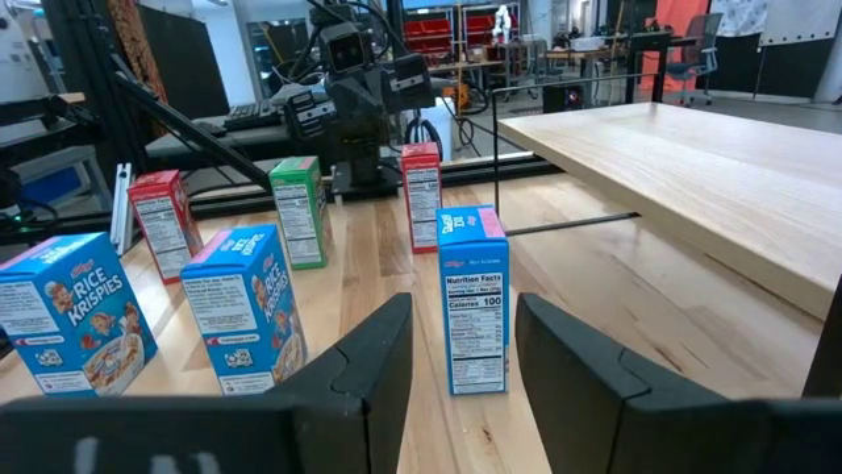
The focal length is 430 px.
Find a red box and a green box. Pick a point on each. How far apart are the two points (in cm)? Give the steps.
Red box: pixel (155, 191), depth: about 48.2 cm
Green box: pixel (296, 175), depth: about 47.5 cm
Difference across the image: about 16.4 cm
Depth difference = 48.2 - 47.5 = 0.7 cm
Distance = sqrt(difference across the image^2 + depth difference^2) = sqrt(16.4^2 + 0.7^2) = 16.4 cm
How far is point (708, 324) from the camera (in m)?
0.35
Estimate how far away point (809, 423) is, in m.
0.04
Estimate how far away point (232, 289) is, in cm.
26.8
